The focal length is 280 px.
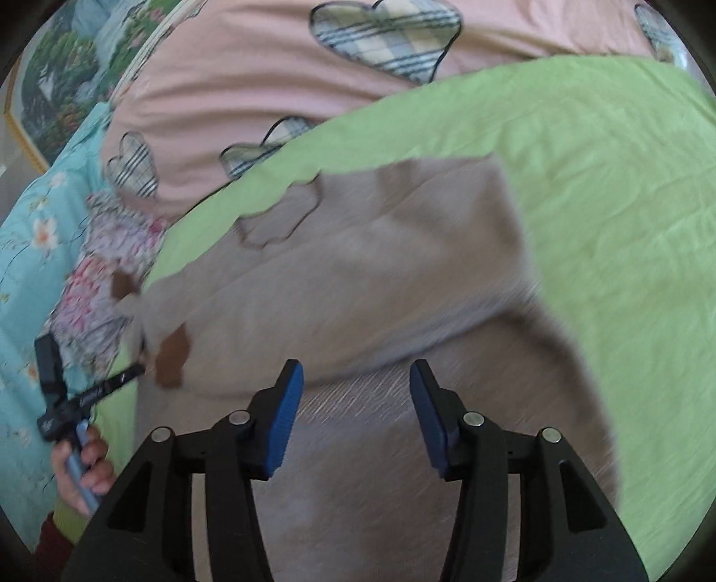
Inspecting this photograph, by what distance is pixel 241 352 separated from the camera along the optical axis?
0.721 feet

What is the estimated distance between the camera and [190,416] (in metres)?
0.213

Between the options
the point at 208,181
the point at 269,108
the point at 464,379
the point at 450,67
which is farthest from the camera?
the point at 208,181

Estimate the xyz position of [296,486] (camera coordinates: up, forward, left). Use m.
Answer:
(-0.121, 0.142, 0.038)

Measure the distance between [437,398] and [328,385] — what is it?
9.6 cm

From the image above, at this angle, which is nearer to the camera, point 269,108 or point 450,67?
point 450,67

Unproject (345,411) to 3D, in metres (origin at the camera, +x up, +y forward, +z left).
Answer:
(-0.069, 0.156, 0.006)

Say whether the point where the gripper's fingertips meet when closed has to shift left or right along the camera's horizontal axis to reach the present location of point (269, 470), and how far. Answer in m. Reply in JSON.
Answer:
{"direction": "left", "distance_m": 0.025}

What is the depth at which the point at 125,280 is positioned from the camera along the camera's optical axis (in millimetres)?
479

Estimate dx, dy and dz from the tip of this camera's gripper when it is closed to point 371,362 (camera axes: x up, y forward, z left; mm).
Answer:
(-3, 32, -8)

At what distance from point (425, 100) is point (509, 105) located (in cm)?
11.4

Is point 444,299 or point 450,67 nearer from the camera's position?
point 444,299

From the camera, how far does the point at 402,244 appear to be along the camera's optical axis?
0.207 m

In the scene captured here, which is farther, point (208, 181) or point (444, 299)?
point (208, 181)

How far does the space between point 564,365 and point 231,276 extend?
0.307m

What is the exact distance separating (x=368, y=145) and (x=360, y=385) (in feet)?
0.921

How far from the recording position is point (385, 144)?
29.2cm

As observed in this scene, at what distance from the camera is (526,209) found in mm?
168

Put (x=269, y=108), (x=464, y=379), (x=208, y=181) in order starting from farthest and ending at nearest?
(x=208, y=181), (x=269, y=108), (x=464, y=379)

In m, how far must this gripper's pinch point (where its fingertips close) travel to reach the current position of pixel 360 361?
0.036

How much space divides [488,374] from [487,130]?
0.241 meters

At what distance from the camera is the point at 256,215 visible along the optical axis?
1.079 ft

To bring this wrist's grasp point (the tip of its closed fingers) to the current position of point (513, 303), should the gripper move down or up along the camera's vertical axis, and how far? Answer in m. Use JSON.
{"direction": "up", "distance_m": 0.032}

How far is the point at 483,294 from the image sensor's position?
5.26 inches

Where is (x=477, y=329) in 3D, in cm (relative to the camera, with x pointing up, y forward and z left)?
(-1.8, 14.0, -6.6)

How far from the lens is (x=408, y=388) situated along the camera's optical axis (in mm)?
147

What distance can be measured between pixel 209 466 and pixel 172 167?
0.577m
